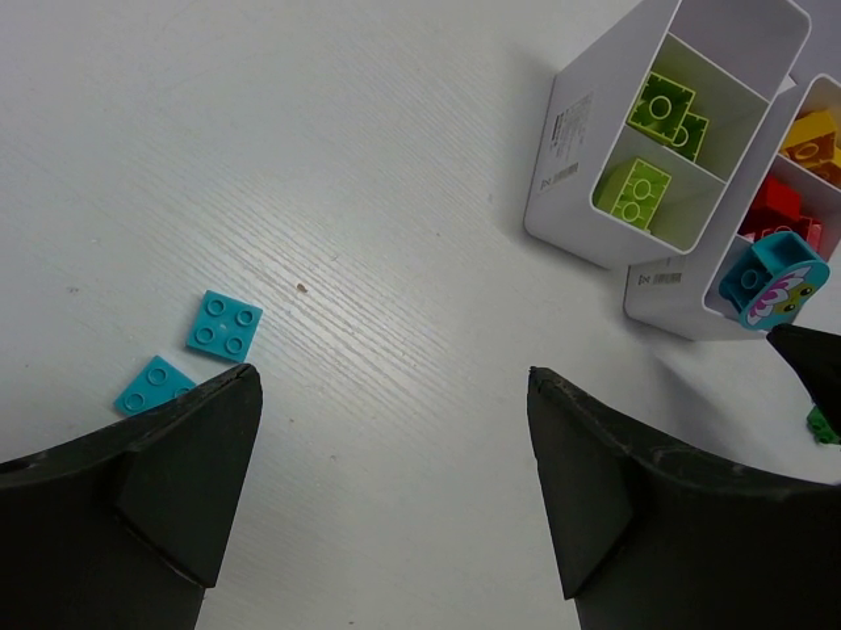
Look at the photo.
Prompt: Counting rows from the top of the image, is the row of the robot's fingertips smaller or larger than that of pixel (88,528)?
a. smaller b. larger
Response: a

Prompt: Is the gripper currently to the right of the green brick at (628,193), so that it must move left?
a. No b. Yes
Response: a

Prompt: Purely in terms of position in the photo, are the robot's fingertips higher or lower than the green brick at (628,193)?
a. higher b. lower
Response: b

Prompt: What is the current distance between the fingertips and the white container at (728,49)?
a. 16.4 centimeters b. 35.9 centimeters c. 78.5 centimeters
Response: b

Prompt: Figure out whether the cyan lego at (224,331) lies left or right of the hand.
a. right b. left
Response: b

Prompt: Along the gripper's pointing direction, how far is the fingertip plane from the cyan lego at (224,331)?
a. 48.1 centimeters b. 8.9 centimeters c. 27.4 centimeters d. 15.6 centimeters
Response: b

